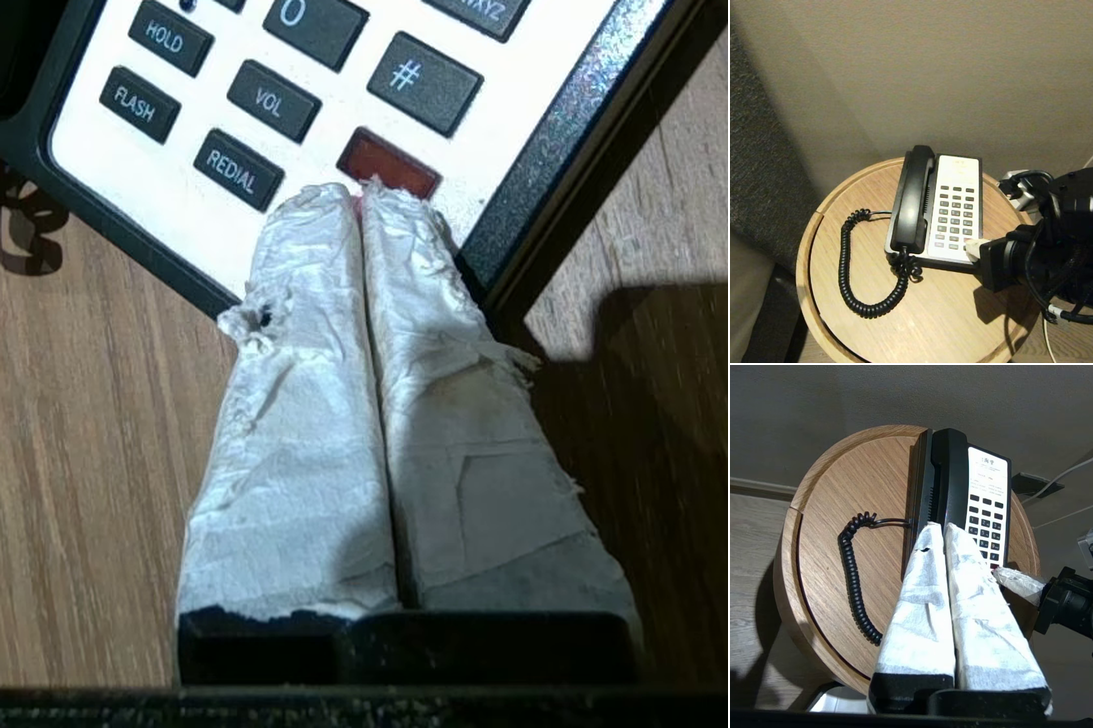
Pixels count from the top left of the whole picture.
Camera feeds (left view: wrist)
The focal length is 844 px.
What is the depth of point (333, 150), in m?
0.129
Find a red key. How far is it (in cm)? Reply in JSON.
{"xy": [389, 160], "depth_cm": 12.5}
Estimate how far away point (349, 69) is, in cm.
12.7
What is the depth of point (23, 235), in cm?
19.1
